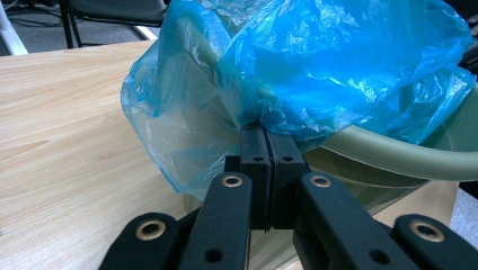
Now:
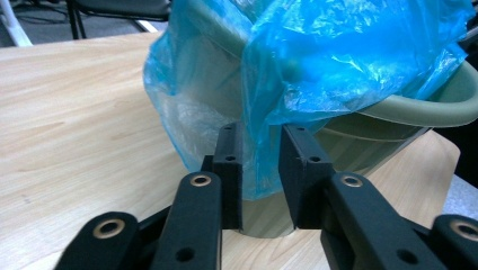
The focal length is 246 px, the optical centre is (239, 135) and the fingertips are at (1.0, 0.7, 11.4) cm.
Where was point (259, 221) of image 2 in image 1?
[259, 255]
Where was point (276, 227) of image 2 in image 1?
[278, 260]
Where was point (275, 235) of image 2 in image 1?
[274, 267]
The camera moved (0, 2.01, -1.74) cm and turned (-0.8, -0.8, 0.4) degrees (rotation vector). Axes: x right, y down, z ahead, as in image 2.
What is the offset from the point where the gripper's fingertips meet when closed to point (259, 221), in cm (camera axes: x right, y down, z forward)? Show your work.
Same point in image 1: (259, 255)
Lens distortion: small
Corrected for the turn = (259, 255) rotated by (0.8, 0.8, -0.4) degrees = (263, 251)
Parallax in y = 251 - 221 = 30 px
Pixels from centre = 251 - 135 = 116 px
Depth = (focal length * move down - pixels from centre * move ahead) / parallax = (246 * 2.01 - 116 * (-1.74)) / 30 = (494.46 - (-201.84)) / 30 = 696.3 / 30 = 23.2 cm
Right of the camera = (x - centre x) * depth / focal length = (259 - 239) * 23.2 / 246 = 1.9 cm
Down from the camera = (y - centre y) * depth / focal length = (221 - 135) * 23.2 / 246 = 8.1 cm
From the fingertips = (right, down, depth) - fingertips = (1.9, 8.1, 23.2) - (1.0, 0.7, 11.4) = (0.9, 7.4, 11.8) cm
Between the fingers? no
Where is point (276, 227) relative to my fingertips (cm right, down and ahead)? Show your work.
Same point in image 1: (278, 260)
Lens distortion: small
Corrected for the turn = (278, 260) rotated by (0.8, 0.8, -0.4) degrees = (282, 256)
Parallax in y = 256 - 227 = 29 px
Pixels from centre = 256 - 135 = 121 px
Depth = (focal length * move down - pixels from centre * move ahead) / parallax = (246 * 2.01 - 121 * (-1.74)) / 29 = (494.46 - (-210.54)) / 29 = 705 / 29 = 24.3 cm
Right of the camera = (x - centre x) * depth / focal length = (276 - 239) * 24.3 / 246 = 3.7 cm
Down from the camera = (y - centre y) * depth / focal length = (227 - 135) * 24.3 / 246 = 9.1 cm
From the fingertips = (right, down, depth) - fingertips = (3.7, 9.1, 24.3) - (1.0, 0.7, 11.4) = (2.7, 8.4, 12.9) cm
Between the fingers? no
